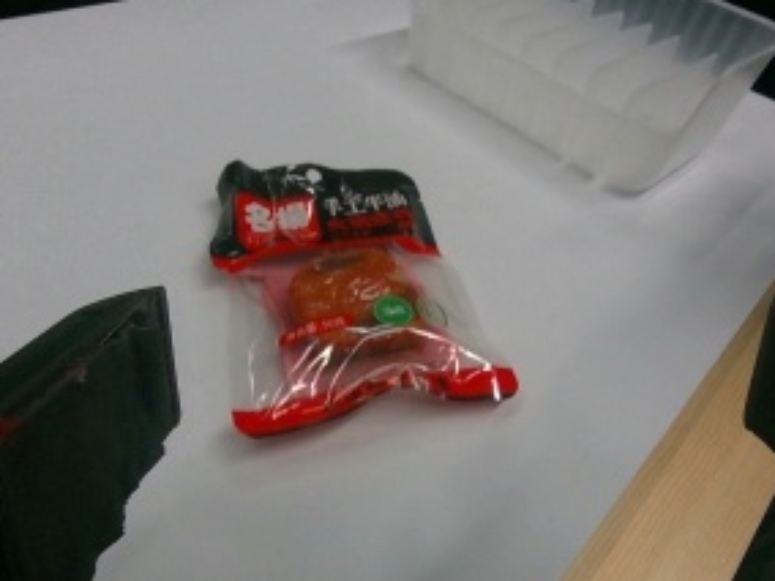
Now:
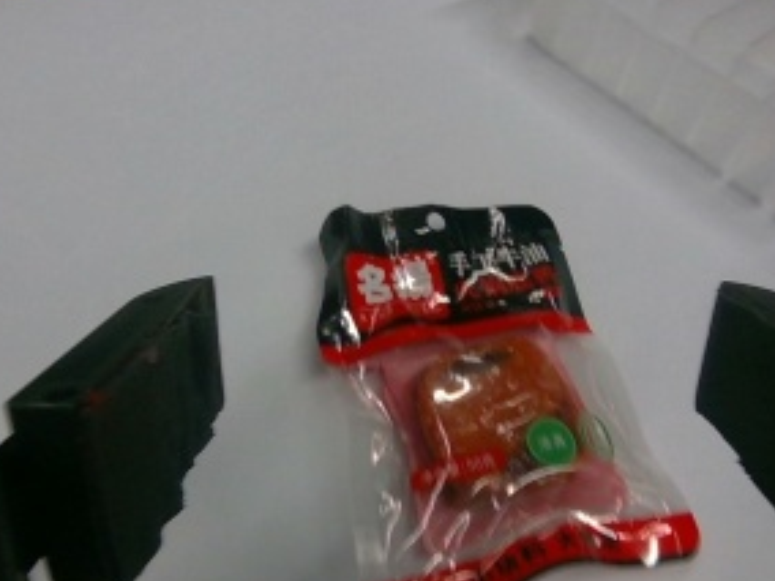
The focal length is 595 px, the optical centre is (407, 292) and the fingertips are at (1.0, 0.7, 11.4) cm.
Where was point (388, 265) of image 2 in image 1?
[273, 206]
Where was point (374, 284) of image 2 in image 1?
[259, 218]
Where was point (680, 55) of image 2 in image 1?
[516, 63]
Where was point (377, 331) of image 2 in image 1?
[260, 249]
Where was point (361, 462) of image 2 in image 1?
[241, 336]
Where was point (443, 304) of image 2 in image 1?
[317, 232]
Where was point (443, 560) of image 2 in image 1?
[298, 391]
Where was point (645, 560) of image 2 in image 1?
[471, 397]
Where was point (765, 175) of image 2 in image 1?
[595, 155]
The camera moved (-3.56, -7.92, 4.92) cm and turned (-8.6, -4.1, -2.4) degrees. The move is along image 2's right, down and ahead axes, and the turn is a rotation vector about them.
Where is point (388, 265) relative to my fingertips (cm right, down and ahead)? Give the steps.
In image 1: (273, 206)
Lens distortion: small
Corrected for the turn = (273, 206) rotated by (8.6, 4.1, 2.4) degrees = (319, 109)
Disparity in y = 109 - 265 = -156 px
Pixels from centre = 109 - 292 = -183 px
Depth = (focal length · move down - pixels from centre · move ahead) / disparity = (595 · (-7.92) - (-183) · 4.92) / (-156) = (-4712.4 - (-900.36)) / (-156) = -3812.04 / (-156) = 24.4 cm
Right of the camera = (x - centre x) · depth / focal length = (388 - 407) · 24.4 / 595 = -0.8 cm
Down from the camera = (y - centre y) · depth / focal length = (265 - 292) · 24.4 / 595 = -1.1 cm
From the fingertips = (right, down, depth) - fingertips = (-0.8, -1.1, 24.4) - (1.0, 0.7, 11.4) = (-1.8, -1.8, 13.0) cm
Is that point where the fingertips would close? no
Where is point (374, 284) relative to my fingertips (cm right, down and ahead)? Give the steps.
In image 1: (259, 218)
Lens distortion: small
Corrected for the turn = (259, 218) rotated by (8.6, 4.1, 2.4) degrees = (305, 121)
Disparity in y = 121 - 284 = -163 px
Pixels from centre = 121 - 292 = -171 px
Depth = (focal length · move down - pixels from centre · move ahead) / disparity = (595 · (-7.92) - (-171) · 4.92) / (-163) = (-4712.4 - (-841.32)) / (-163) = -3871.08 / (-163) = 23.7 cm
Right of the camera = (x - centre x) · depth / focal length = (374 - 407) · 23.7 / 595 = -1.3 cm
Down from the camera = (y - centre y) · depth / focal length = (284 - 292) · 23.7 / 595 = -0.3 cm
From the fingertips = (right, down, depth) - fingertips = (-1.3, -0.3, 23.7) - (1.0, 0.7, 11.4) = (-2.3, -1.0, 12.3) cm
Is that point where the fingertips would close? no
